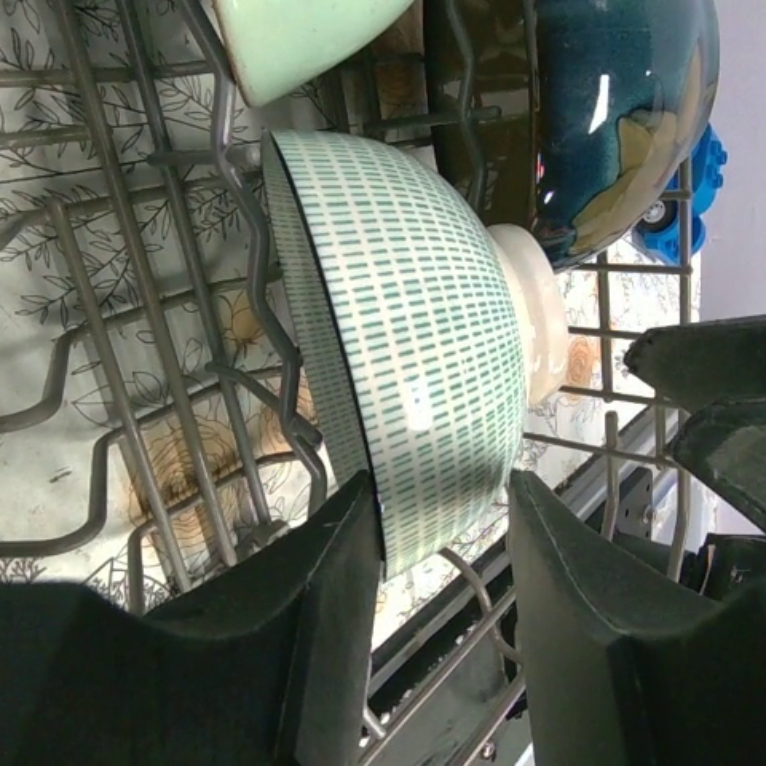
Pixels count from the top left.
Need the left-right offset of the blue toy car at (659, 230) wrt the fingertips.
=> 13.2 cm right to line up with the blue toy car at (659, 230).
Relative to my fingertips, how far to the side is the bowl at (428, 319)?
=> 0.4 cm left to line up with the bowl at (428, 319).
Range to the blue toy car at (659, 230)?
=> Looks like 44.2 cm.
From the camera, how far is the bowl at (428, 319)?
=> Looks like 13.2 cm.
